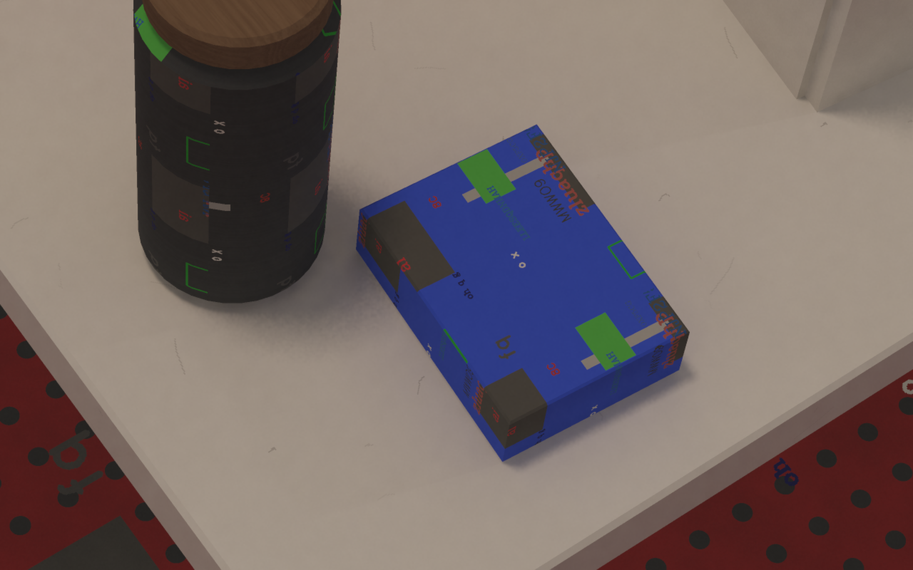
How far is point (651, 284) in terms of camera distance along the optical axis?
101.1 centimetres

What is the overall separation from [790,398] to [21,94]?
0.279 meters

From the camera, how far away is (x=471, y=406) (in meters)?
1.006

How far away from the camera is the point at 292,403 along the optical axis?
1.009m

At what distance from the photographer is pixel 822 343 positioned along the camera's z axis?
1.036 m

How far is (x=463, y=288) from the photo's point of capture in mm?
1005

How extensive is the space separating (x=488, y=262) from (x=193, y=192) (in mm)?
105

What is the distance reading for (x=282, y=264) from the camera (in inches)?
39.69

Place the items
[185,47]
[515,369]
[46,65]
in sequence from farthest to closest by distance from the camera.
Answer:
[46,65] → [515,369] → [185,47]

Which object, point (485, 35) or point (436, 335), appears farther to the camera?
point (485, 35)

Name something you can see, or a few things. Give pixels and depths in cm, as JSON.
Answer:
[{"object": "box", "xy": [521, 291], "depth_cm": 100.6}]

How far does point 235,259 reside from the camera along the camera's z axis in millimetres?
996

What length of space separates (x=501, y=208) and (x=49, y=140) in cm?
15.7

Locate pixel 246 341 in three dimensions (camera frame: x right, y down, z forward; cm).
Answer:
(-6.9, 1.9, 101.9)

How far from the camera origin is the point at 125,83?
1.068 meters

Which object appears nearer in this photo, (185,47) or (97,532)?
(185,47)

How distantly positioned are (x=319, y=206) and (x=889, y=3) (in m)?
0.205

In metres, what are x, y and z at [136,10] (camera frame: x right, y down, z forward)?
(-0.095, -0.081, 0.924)
